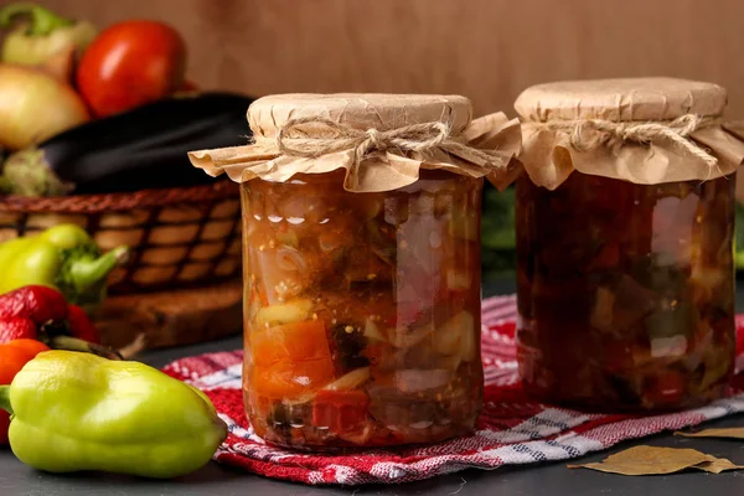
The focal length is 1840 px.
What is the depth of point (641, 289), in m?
0.71
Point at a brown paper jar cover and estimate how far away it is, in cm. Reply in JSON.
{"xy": [367, 118], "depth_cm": 65.4}
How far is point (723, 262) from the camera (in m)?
0.73
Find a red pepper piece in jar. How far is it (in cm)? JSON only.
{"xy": [292, 360], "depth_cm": 67.3}
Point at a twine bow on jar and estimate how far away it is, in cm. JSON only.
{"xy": [377, 141], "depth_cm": 65.3}
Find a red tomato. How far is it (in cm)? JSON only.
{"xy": [132, 66], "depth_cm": 93.9}
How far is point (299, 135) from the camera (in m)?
0.66
